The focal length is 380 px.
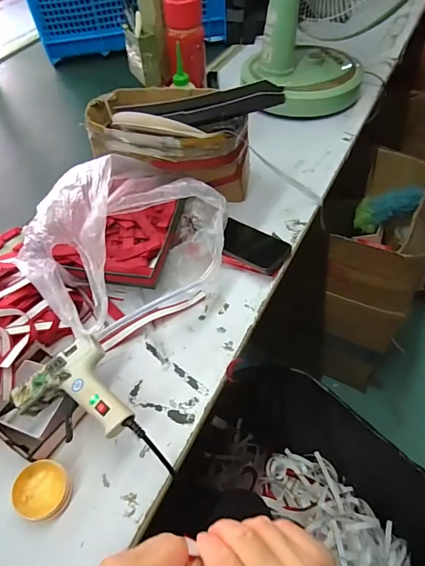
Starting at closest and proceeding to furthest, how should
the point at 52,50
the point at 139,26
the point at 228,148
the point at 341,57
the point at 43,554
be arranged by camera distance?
1. the point at 43,554
2. the point at 228,148
3. the point at 139,26
4. the point at 341,57
5. the point at 52,50

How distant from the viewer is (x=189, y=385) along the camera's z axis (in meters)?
0.464

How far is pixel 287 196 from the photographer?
0.660m

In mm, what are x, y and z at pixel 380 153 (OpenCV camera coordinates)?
(419, -322, 953)

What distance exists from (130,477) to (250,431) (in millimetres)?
579

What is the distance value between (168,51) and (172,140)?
309mm

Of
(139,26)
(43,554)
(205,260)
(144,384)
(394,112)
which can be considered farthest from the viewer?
(394,112)

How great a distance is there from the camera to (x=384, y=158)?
37.49 inches

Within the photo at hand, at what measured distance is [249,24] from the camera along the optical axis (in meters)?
1.041

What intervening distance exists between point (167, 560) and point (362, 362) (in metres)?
1.025

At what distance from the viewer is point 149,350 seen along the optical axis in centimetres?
49.6

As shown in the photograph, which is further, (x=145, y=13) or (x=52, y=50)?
(x=52, y=50)

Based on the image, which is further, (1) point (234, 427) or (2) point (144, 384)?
(1) point (234, 427)

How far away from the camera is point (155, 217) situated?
573 millimetres

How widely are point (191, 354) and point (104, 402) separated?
13.4 cm

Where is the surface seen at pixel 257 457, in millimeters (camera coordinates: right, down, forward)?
(107, 419, 907)

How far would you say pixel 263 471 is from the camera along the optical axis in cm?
86.3

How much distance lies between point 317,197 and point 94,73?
2.775 feet

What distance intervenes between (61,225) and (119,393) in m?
0.215

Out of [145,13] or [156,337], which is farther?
[145,13]

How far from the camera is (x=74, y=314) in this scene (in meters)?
0.434

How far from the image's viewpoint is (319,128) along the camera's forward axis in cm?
77.9

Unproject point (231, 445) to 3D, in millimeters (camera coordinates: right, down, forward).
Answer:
(45, 393, 914)
